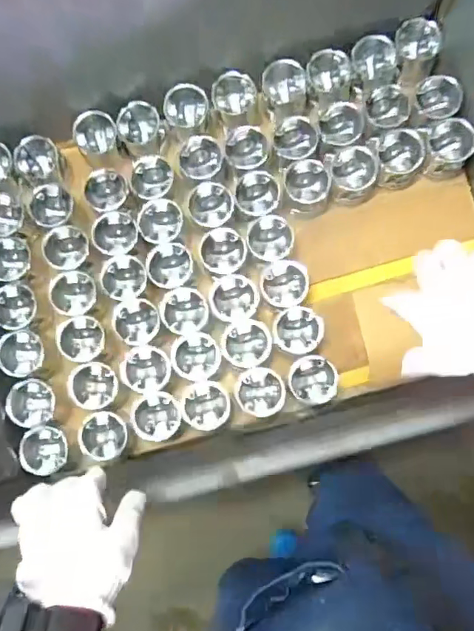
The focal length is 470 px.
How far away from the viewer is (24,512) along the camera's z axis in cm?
47.0

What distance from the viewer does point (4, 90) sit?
3.789ft

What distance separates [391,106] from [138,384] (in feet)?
2.583

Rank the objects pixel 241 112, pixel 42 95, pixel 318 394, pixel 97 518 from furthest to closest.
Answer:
1. pixel 42 95
2. pixel 241 112
3. pixel 318 394
4. pixel 97 518

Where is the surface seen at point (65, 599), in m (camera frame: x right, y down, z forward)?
(-0.145, 0.240, 0.385)

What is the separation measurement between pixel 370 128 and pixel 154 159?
0.461 m

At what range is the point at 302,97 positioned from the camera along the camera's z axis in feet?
3.405

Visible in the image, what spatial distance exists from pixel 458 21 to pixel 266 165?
450mm

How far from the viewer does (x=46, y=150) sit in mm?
1035

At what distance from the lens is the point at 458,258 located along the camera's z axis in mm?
484

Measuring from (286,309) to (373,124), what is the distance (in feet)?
1.452

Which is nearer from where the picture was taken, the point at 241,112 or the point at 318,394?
the point at 318,394

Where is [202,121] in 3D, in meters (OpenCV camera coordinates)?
(-0.072, -0.405, 1.039)

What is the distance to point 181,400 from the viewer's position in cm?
94.0

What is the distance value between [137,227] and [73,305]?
0.207m

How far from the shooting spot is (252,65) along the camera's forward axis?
109.6 centimetres

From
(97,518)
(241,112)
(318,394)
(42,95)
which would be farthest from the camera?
(42,95)

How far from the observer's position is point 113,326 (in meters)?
0.967

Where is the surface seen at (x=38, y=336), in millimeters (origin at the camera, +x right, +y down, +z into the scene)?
(-406, 46, 985)

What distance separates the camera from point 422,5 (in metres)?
0.982

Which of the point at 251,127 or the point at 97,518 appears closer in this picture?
the point at 97,518

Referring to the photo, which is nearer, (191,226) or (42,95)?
(191,226)

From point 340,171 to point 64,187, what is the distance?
59.1 centimetres
